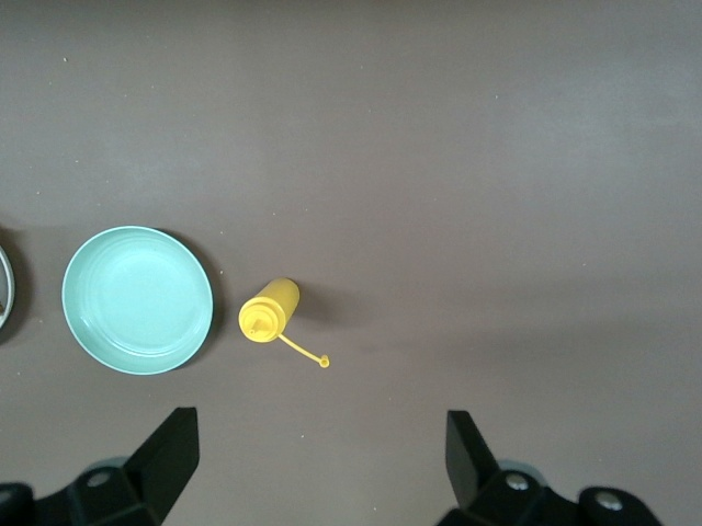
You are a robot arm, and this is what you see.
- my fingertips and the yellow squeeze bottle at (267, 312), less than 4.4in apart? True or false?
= False
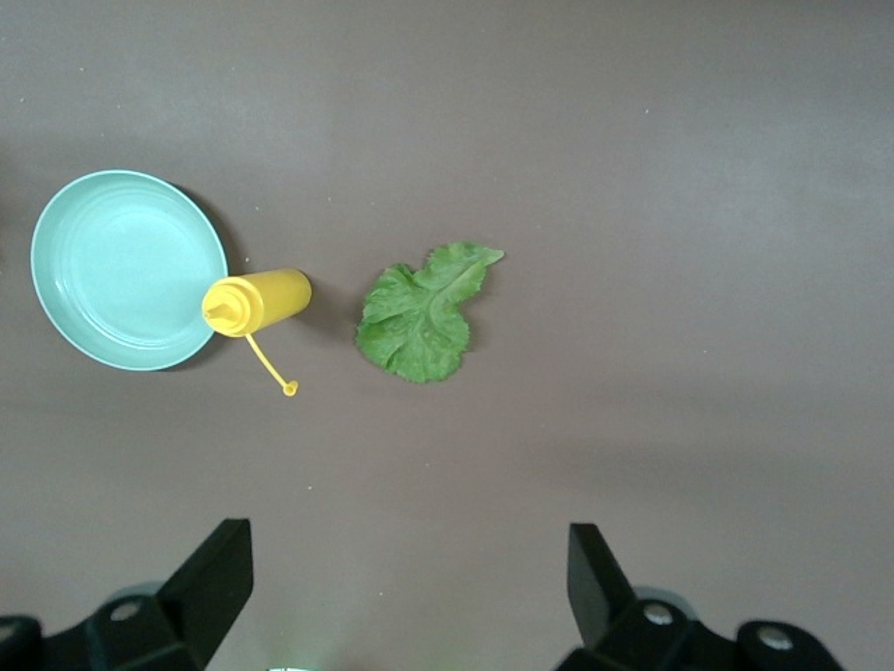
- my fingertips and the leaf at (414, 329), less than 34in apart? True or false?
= True
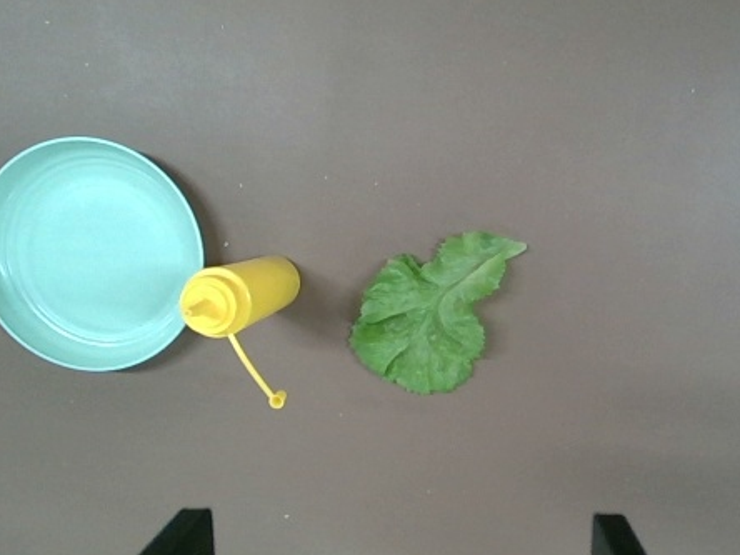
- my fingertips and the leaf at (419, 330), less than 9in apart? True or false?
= False
